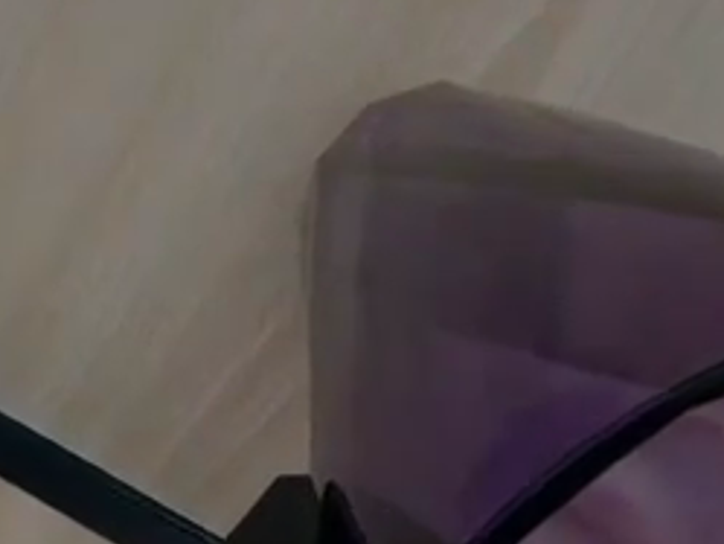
Quick sanity check: the spot at (24, 533) more than 200mm out from the camera? Reply YES or NO.
YES.
How far is the spot at (635, 97) from me, looking through this camera?
It's 235mm away.
Next, the distance between the spot at (289, 13) and the spot at (143, 272).
My estimate is 70mm.
Tell me how far into the scene the spot at (143, 272) sits, measured from the camera.
Roughly 224mm from the viewpoint.
Which of these is closer to the viewer: the spot at (21, 184) or the spot at (50, 539)?
The spot at (21, 184), by the look of it.
Depth to the spot at (289, 13), please.
About 227mm from the camera.
Is the spot at (62, 274) in excess of 100mm from the lens? Reply YES or NO.
YES.
